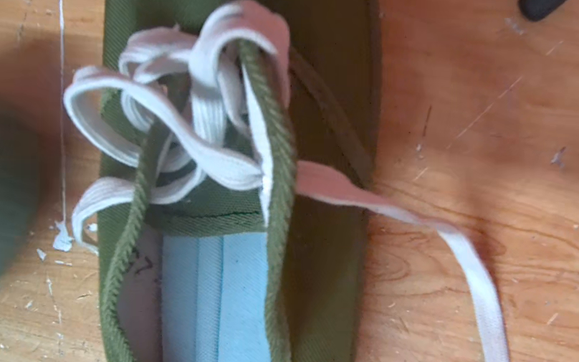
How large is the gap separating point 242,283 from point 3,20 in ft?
0.584

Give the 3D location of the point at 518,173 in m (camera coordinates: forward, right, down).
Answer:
(0.178, 0.089, -0.002)

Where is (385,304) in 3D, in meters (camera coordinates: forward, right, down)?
(0.193, 0.040, 0.048)

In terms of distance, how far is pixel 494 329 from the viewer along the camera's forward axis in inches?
6.84

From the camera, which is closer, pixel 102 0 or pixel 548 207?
pixel 548 207

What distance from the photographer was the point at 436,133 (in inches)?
7.45

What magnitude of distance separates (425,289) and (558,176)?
0.213 feet

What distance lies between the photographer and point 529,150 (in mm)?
177

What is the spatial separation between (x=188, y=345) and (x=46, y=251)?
10.5cm

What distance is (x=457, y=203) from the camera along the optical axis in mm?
185

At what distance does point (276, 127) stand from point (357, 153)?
51mm

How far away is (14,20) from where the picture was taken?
0.259 metres

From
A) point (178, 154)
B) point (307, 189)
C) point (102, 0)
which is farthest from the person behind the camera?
point (102, 0)

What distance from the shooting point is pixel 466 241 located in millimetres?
167

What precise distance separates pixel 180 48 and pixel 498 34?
0.122 m

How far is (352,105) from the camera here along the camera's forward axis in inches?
6.18

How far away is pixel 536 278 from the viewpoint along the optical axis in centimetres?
17.4

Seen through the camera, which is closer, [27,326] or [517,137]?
[517,137]

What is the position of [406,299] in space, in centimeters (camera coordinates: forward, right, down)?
(19.0, 4.9, 4.5)

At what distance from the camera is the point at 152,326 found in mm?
178

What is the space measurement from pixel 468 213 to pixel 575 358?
2.58 inches

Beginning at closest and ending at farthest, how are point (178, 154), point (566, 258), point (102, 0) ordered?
point (178, 154)
point (566, 258)
point (102, 0)
